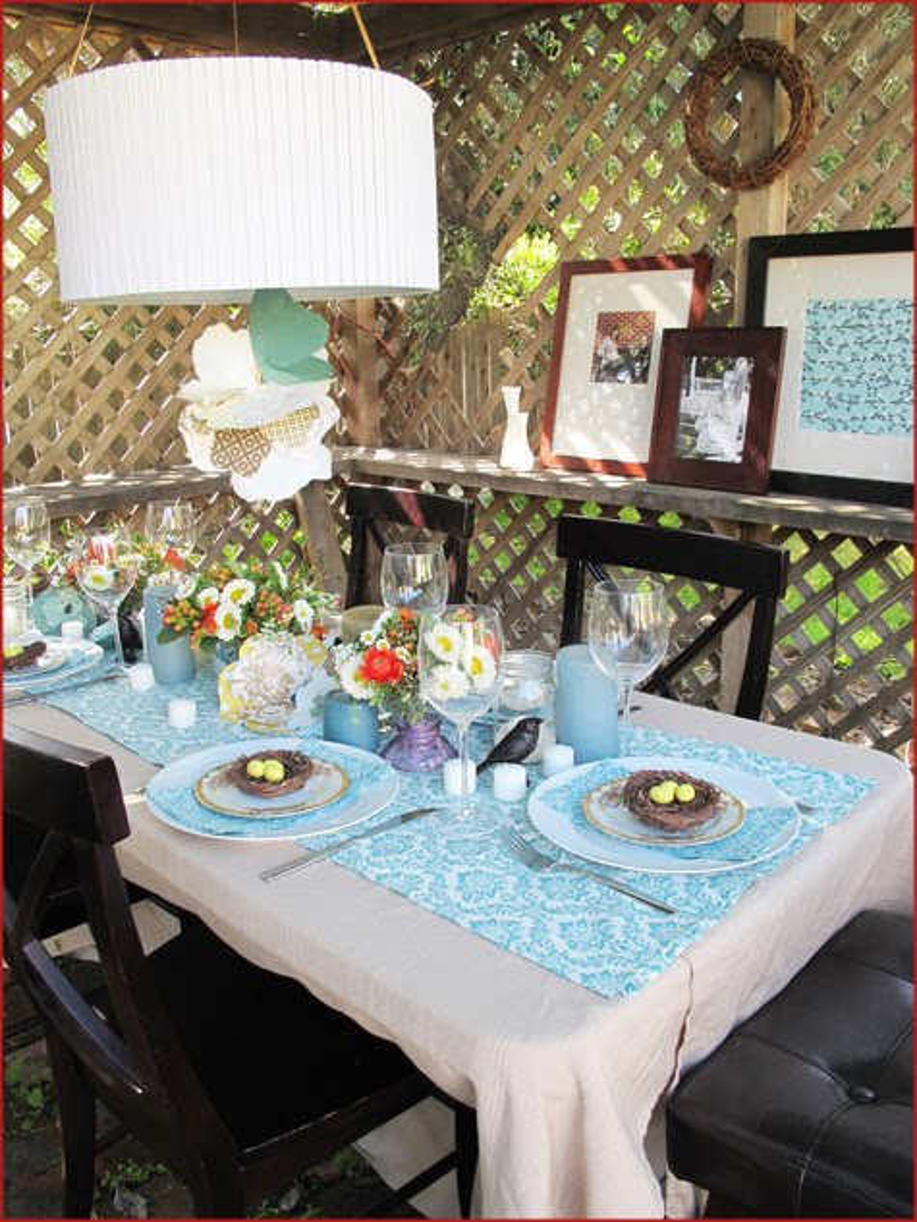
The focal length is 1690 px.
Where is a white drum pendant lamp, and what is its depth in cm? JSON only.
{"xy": [242, 180], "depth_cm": 164.3}
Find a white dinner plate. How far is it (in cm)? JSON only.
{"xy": [653, 854], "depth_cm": 164.8}
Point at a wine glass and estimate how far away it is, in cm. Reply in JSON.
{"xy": [462, 684], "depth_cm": 172.2}
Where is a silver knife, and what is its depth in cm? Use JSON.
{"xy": [342, 844], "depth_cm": 169.8}
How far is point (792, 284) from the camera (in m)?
3.163
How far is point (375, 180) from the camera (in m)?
1.724
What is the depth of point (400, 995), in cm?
146.8
